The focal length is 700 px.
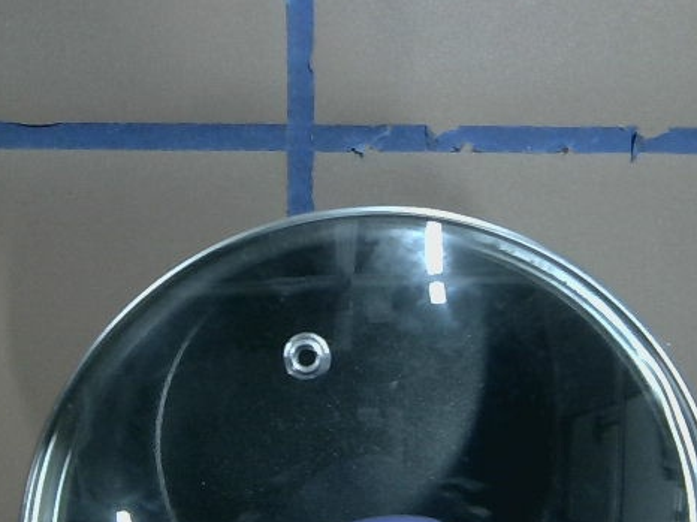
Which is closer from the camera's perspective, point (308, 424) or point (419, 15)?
point (308, 424)

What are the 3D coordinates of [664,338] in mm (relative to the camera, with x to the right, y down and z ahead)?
(121, 30, 269)

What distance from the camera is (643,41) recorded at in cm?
25.9

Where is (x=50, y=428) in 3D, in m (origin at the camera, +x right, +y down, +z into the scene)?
(-0.089, 0.050, 0.210)

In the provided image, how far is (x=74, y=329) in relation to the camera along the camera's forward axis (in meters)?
0.26

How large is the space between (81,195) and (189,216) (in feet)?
0.13

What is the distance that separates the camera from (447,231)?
8.44 inches

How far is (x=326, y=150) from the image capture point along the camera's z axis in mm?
256

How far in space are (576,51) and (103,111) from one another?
17.6cm

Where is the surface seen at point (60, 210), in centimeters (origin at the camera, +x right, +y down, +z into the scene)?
(-10.5, -1.9, 25.3)

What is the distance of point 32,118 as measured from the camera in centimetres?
25.0

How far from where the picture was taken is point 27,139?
9.86 inches

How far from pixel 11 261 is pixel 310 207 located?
111mm

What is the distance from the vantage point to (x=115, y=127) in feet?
0.83

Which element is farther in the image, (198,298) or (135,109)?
(135,109)

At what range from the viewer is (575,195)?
0.860ft

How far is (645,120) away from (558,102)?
0.111 feet

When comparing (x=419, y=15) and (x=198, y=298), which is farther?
(x=419, y=15)

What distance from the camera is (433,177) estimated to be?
0.849ft

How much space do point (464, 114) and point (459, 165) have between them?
0.75 inches

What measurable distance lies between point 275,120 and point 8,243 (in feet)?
0.35
